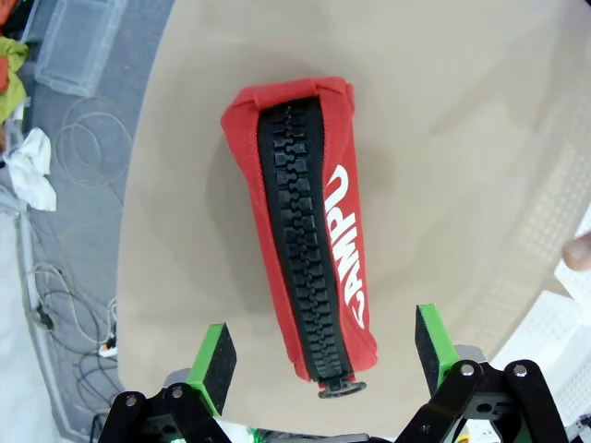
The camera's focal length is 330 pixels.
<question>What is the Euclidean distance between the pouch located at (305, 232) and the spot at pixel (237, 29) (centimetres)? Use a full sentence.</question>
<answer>The straight-line distance between the pouch located at (305, 232) and the spot at pixel (237, 29) is 15.2 centimeters.</answer>
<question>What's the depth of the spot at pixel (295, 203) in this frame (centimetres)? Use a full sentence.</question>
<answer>The spot at pixel (295, 203) sits 13.6 centimeters from the camera.</answer>
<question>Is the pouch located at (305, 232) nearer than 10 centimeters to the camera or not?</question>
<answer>no</answer>
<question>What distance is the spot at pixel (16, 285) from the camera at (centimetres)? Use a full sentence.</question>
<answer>In this image, the depth of the spot at pixel (16, 285) is roughly 119.0 centimeters.</answer>
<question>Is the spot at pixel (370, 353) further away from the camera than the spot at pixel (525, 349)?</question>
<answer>no</answer>
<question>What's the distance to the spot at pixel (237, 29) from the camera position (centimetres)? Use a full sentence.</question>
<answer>The spot at pixel (237, 29) lies at roughly 19.6 centimeters from the camera.</answer>
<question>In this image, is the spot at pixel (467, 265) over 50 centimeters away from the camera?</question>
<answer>no</answer>
